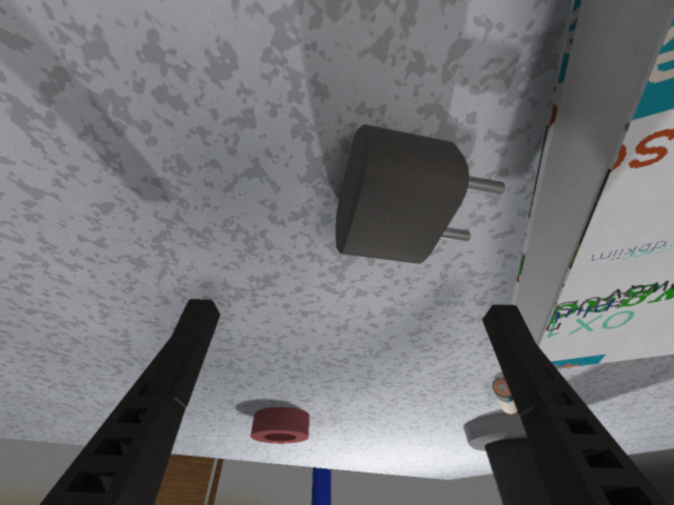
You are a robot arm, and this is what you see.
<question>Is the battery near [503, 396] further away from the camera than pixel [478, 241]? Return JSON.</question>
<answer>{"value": true}</answer>
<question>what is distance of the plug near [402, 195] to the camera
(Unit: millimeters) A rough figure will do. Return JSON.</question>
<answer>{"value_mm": 68}</answer>
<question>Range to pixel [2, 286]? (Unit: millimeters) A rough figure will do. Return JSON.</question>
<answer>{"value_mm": 131}</answer>
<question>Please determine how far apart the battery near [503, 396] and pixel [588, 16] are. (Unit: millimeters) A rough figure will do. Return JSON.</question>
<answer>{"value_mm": 233}</answer>
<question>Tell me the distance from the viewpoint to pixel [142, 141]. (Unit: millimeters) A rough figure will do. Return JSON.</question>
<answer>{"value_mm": 84}</answer>
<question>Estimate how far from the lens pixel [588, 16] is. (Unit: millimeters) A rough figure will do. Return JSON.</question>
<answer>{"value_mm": 61}</answer>
